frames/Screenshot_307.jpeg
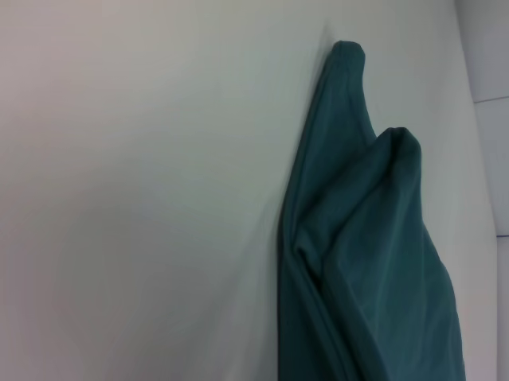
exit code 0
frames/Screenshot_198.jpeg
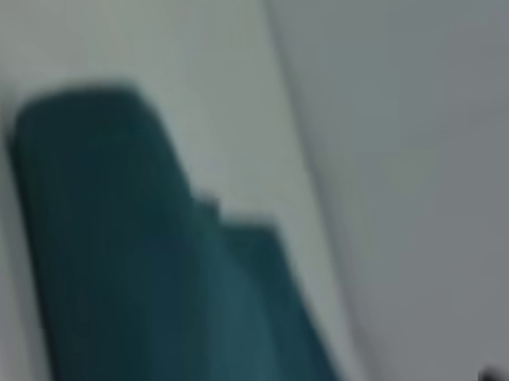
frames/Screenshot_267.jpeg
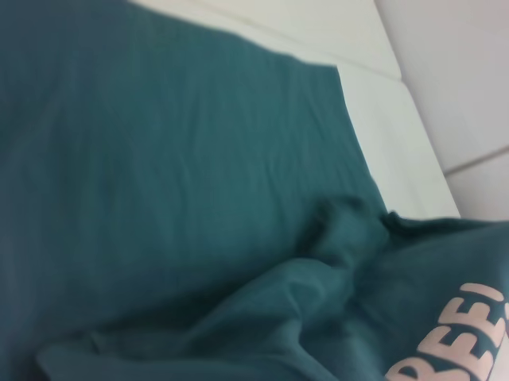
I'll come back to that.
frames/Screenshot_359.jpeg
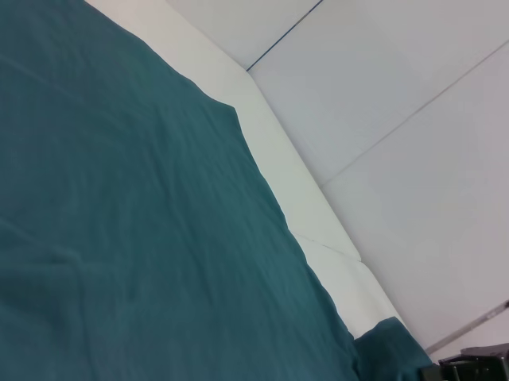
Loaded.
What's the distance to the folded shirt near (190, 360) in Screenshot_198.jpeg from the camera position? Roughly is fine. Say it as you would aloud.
fourteen inches
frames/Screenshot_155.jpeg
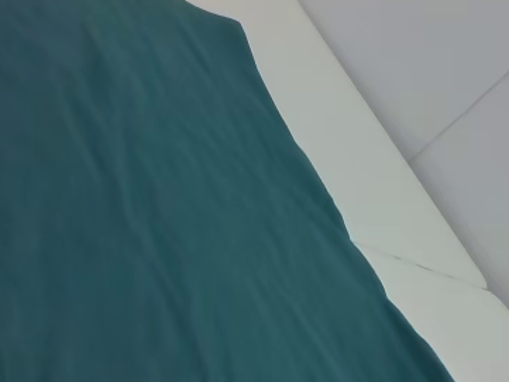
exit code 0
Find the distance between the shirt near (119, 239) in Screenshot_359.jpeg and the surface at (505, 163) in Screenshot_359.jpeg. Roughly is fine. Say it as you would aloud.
twenty-eight inches
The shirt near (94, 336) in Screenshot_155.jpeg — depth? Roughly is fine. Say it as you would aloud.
fourteen inches
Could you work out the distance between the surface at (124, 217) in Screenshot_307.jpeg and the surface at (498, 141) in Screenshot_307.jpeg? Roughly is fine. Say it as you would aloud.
thirty-nine inches
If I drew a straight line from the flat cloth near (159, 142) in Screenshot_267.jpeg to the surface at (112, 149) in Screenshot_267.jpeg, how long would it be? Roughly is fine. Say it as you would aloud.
two inches
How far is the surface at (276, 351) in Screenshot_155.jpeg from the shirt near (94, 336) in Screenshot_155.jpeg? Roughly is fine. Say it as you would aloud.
five inches
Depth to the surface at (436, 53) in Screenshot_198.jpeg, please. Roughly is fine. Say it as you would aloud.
forty inches
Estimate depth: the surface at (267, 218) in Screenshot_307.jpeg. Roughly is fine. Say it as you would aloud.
eight inches
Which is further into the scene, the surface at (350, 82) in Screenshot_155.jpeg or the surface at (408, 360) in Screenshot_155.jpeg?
the surface at (350, 82) in Screenshot_155.jpeg
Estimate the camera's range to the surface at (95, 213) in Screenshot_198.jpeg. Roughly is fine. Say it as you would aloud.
fourteen inches
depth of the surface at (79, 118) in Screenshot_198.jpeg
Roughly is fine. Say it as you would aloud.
fourteen inches
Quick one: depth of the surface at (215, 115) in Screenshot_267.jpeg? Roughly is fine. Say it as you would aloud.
seventeen inches
